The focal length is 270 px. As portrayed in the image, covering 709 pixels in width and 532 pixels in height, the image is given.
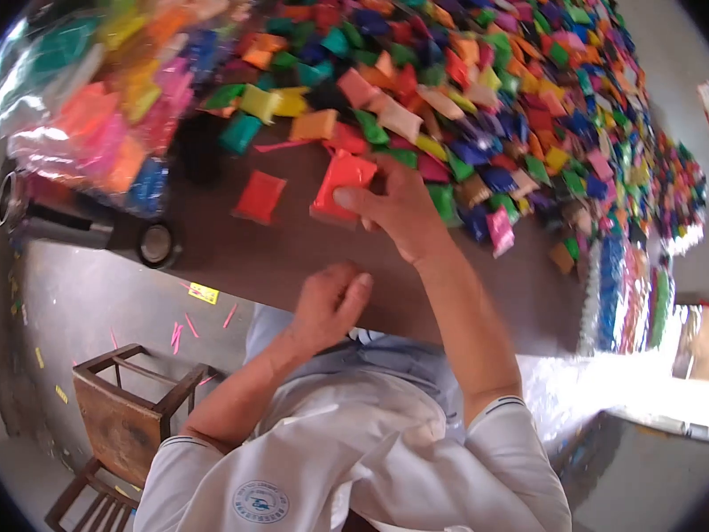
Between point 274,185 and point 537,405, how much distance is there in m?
0.837

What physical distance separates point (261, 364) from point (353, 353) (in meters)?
0.195

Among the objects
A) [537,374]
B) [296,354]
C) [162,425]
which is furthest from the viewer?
[537,374]

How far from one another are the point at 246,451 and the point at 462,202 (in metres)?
0.439

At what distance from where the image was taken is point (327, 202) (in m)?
0.255

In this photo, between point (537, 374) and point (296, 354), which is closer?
point (296, 354)

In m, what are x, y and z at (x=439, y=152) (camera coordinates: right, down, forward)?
(0.122, -0.163, 0.354)

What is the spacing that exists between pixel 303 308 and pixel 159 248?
210 millimetres

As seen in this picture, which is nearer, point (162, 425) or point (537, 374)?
point (162, 425)

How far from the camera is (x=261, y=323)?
44.6 cm

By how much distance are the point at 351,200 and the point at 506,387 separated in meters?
0.302

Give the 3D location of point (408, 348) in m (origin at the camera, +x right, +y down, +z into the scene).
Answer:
(0.106, 0.162, 0.507)

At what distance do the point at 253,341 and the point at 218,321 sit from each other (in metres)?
0.577

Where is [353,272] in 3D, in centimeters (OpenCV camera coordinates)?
(-0.1, 0.7, 30.7)

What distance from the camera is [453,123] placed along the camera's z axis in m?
0.366

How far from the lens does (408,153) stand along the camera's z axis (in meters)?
0.366

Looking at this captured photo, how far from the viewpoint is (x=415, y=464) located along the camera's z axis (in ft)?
0.698

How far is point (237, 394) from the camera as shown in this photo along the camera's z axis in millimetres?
286

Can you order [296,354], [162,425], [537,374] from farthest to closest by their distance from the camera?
[537,374], [162,425], [296,354]

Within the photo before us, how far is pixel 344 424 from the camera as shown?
0.974ft

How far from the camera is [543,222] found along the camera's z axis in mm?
415

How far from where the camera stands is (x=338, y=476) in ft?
0.711
